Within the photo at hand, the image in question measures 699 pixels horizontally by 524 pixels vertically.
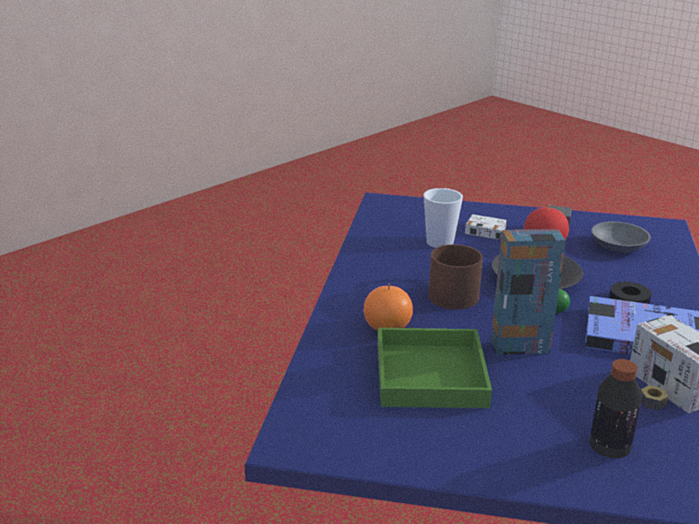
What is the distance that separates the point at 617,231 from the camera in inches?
68.12

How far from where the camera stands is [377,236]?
5.655 feet

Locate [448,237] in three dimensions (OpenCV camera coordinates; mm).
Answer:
(186, -46, 1674)

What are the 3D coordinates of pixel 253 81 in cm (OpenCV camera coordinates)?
(-43.2, -80.7, 401.1)

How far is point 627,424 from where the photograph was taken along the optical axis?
112.2cm

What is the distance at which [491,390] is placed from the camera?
1.224 meters

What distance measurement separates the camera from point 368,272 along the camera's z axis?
5.221 feet

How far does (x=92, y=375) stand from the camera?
8.855 ft

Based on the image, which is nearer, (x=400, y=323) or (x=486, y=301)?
(x=400, y=323)

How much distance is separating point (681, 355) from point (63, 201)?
280.7 centimetres

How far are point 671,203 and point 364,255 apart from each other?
2.701 meters

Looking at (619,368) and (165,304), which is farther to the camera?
(165,304)

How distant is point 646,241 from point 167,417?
4.753 feet

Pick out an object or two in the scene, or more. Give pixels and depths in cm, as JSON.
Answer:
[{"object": "nut", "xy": [654, 397], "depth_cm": 123.7}, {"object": "cup", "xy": [441, 215], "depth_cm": 164.5}]

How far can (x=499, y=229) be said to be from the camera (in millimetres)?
1712

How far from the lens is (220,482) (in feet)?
7.482

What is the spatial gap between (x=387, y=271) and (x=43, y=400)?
1.421m
